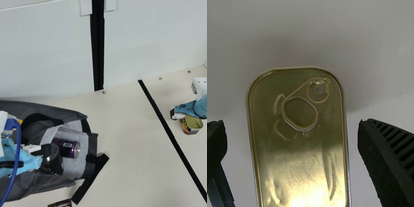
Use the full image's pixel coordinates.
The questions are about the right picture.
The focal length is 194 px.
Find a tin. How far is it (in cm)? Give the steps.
Location: (301, 177)
Opposite edges: (252, 154), (347, 145)
Size in pixels = √((347 − 252)² + (154 − 145)²) = 95 px
True size ≈ 5.6 cm
Depth = focal length × true size / size in pixels = 194 × 5.6 / 95 = 11.4 cm
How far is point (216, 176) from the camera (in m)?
0.163
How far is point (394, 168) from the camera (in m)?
0.073
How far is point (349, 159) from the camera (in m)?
0.163
